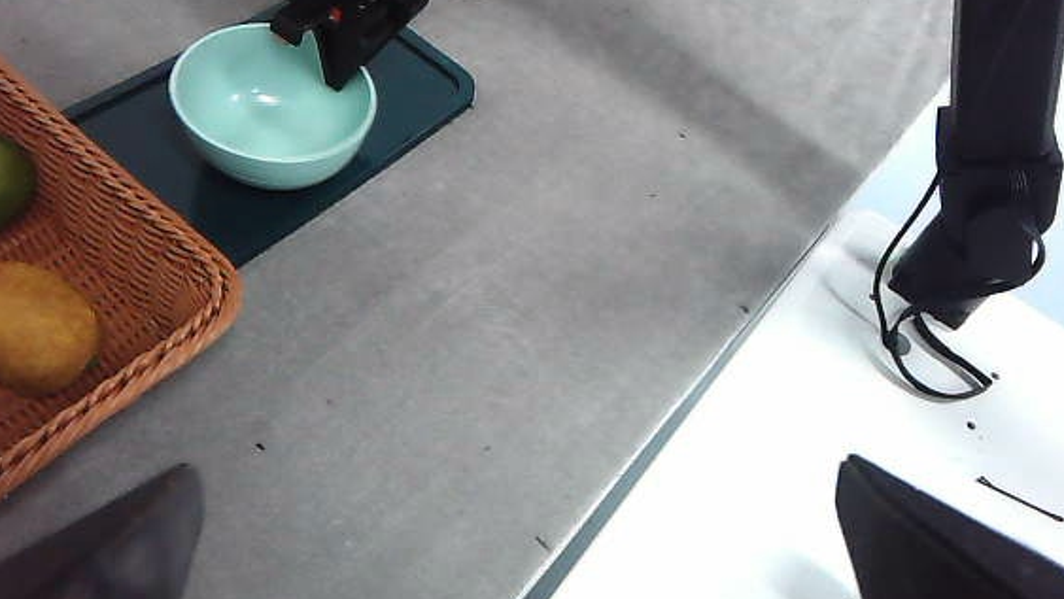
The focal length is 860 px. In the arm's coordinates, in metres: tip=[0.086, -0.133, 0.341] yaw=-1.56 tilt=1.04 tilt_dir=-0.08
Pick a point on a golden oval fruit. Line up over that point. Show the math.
Golden oval fruit: at (27, 325)
Going straight down, the gripper lands: below the picture
Gap right in the picture ~ -0.203 m
Gap up in the picture ~ 0.189 m
Picture right, in the arm's axes = (cos(yaw), sin(yaw)) = (cos(-1.56), sin(-1.56)) = (0.011, -1.000)
Picture up, in the arm's axes = (-sin(yaw), cos(yaw)) = (1.000, 0.011)
Move = gap right * picture right + gap up * picture up = -0.203 * (0.011, -1.000) + 0.189 * (1.000, 0.011) = (0.187, 0.205) m
New position = tip + move = (0.086, -0.133) + (0.187, 0.205) = (0.273, 0.072) m
Distance to move = sqrt(0.187**2 + 0.205**2) = 0.277 m
Already lined up (within 0.02 m)? 0.277 >= 0.02, so no
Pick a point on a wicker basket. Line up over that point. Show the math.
Wicker basket: at (148, 265)
Going straight down, the gripper lands: below the picture
Gap right in the picture ~ -0.165 m
Gap up in the picture ~ 0.246 m
Picture right, in the arm's axes = (cos(yaw), sin(yaw)) = (cos(-1.56), sin(-1.56)) = (0.011, -1.000)
Picture up, in the arm's axes = (-sin(yaw), cos(yaw)) = (1.000, 0.011)
Move = gap right * picture right + gap up * picture up = -0.165 * (0.011, -1.000) + 0.246 * (1.000, 0.011) = (0.244, 0.168) m
New position = tip + move = (0.086, -0.133) + (0.244, 0.168) = (0.330, 0.035) m
Distance to move = sqrt(0.244**2 + 0.168**2) = 0.296 m
Already lined up (within 0.02 m)? 0.296 >= 0.02, so no
